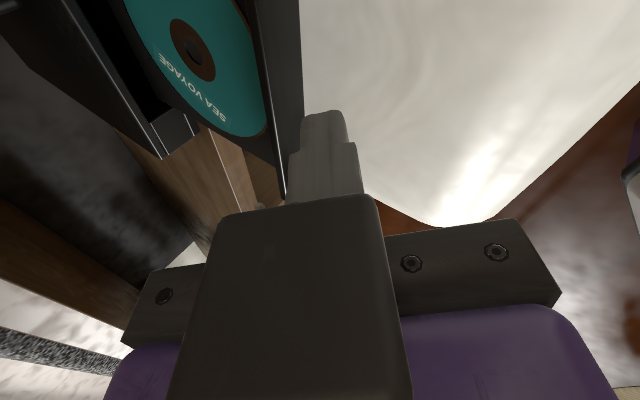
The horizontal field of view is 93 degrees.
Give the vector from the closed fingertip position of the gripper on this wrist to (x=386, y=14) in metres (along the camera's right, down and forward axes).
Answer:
(0.035, -0.075, 0.022)

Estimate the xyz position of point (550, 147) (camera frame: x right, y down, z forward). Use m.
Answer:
(0.157, -0.036, 0.209)

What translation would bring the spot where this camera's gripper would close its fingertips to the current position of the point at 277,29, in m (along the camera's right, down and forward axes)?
(-0.020, -0.033, -0.037)

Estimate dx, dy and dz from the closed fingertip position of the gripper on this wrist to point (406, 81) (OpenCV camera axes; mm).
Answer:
(53, -46, 46)

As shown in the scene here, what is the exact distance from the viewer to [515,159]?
0.731ft

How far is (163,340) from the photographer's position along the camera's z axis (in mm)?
70

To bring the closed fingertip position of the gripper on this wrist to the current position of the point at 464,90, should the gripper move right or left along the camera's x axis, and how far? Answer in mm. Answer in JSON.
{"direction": "right", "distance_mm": 83}

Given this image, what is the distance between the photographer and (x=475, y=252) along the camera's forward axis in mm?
66

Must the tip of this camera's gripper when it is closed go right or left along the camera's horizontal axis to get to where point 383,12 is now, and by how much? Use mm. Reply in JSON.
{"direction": "right", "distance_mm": 33}

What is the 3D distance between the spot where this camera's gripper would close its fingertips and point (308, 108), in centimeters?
13.5

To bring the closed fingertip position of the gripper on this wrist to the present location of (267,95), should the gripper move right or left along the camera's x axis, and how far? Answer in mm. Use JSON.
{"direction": "left", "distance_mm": 27}

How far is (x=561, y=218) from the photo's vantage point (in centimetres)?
64.8

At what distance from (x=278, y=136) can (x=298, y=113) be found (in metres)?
0.017

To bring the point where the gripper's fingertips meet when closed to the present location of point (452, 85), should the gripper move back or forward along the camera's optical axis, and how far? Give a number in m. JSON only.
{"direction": "forward", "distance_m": 0.031}

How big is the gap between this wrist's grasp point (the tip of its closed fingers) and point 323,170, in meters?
0.046

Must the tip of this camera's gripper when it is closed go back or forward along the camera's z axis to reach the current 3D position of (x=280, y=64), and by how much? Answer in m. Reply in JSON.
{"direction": "back", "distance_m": 0.026}

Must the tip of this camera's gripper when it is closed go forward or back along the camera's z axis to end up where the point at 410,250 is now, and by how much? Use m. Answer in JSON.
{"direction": "back", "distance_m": 0.085}

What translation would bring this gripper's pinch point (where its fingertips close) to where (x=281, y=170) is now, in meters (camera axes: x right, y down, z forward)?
(-0.026, 0.015, 0.021)

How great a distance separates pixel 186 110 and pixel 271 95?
0.463 feet

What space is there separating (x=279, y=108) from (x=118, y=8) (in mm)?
149
